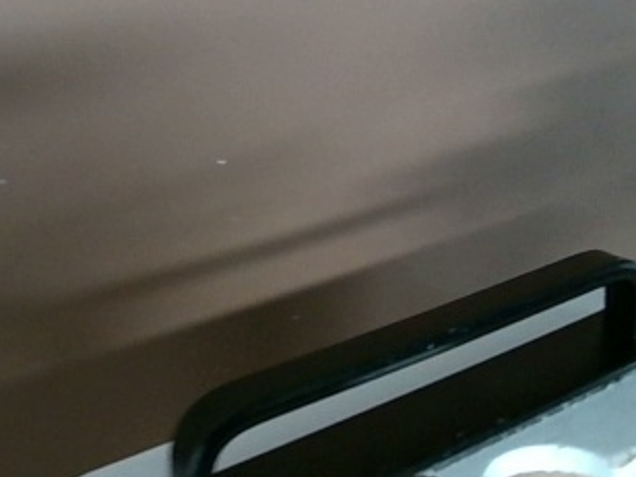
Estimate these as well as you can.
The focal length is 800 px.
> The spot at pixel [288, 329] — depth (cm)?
40.3 cm.
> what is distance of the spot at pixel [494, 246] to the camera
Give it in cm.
46.9 cm.
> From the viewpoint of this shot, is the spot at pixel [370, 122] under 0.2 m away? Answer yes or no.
No.
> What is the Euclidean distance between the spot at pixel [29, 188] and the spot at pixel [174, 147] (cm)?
6.4 cm.
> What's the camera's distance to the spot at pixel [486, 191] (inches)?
17.8 in.
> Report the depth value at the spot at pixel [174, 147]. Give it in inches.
13.2 in.
